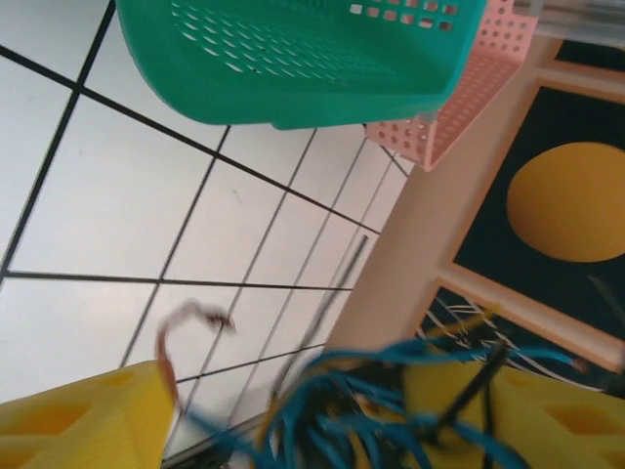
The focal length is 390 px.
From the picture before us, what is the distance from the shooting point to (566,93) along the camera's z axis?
58.1cm

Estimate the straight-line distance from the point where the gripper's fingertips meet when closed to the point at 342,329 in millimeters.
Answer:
605

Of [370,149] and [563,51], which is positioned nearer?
[370,149]

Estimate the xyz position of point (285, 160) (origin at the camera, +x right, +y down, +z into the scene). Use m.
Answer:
(-0.022, -0.066, 0.337)

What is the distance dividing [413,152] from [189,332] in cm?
27.8

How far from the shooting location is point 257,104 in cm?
13.4

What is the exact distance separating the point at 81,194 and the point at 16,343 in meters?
0.09

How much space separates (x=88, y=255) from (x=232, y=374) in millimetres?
252

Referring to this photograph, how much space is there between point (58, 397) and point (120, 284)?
0.20 m

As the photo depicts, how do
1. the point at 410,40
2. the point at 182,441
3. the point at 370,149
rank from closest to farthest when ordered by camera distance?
the point at 410,40
the point at 182,441
the point at 370,149

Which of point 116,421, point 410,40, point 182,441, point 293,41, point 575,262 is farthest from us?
point 575,262

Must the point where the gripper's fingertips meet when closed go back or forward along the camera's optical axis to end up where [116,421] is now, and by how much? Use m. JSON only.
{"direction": "back", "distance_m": 0.026}

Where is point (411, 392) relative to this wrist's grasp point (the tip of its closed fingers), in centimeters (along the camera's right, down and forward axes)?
(2.6, 0.8, 1.2)

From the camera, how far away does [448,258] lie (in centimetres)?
62.4

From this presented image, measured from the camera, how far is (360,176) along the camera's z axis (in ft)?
1.55

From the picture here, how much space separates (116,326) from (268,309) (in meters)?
0.18

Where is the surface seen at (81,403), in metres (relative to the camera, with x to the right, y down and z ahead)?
(-0.043, 0.031, 0.072)

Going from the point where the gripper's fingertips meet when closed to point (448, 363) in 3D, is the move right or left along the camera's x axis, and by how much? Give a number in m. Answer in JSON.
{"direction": "right", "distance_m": 0.038}

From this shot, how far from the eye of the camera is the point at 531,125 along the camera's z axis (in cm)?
59.7

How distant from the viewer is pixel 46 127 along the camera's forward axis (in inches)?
7.05

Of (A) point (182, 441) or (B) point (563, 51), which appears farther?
(B) point (563, 51)

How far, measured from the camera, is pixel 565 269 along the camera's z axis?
55.3 centimetres

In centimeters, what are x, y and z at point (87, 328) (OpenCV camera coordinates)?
(-14.3, 5.9, 24.6)

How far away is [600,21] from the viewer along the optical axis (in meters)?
0.56

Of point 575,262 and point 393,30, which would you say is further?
point 575,262

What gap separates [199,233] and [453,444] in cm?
23.8

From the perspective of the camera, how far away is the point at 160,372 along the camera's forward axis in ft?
0.28
